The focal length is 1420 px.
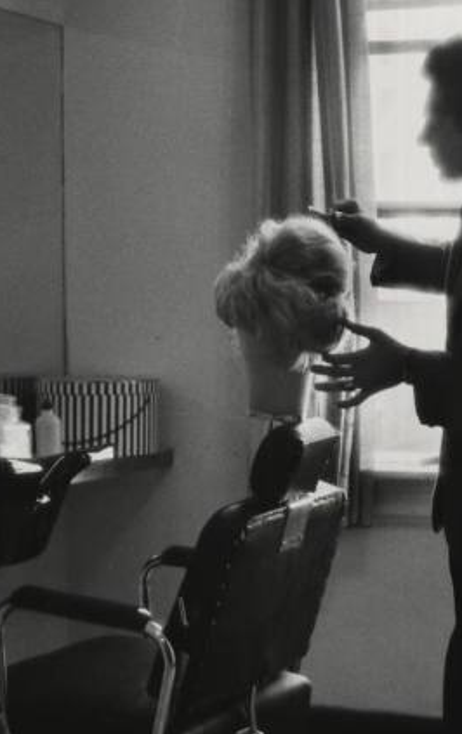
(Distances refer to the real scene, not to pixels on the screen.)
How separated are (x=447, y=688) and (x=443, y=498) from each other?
0.37 meters

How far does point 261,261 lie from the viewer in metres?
3.19

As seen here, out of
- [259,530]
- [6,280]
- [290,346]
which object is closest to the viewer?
[259,530]

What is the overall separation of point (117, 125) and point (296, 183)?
518 millimetres

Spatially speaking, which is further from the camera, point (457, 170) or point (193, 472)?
point (193, 472)

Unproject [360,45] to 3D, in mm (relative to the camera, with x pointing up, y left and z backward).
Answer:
(787, -316, -3520)

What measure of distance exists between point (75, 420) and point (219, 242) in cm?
59

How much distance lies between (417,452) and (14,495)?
1114mm

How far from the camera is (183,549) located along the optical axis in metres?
3.10

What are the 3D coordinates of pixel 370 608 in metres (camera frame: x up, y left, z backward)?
(-0.62, -0.36, -3.66)

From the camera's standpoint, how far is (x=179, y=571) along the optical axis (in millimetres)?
3707

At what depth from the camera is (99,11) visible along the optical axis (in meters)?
3.75

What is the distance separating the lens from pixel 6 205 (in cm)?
366

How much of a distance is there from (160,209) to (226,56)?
1.39 ft

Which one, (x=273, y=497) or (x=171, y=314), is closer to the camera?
(x=273, y=497)

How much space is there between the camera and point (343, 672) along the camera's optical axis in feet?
12.1

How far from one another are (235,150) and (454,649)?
1526 mm

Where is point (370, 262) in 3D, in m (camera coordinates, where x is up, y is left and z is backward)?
(0.26, -0.35, -3.55)

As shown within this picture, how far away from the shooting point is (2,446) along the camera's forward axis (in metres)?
3.24

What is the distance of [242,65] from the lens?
12.0ft

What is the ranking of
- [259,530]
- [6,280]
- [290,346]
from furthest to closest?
[6,280]
[290,346]
[259,530]

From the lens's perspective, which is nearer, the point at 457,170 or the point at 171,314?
the point at 457,170

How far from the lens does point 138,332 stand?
12.3ft
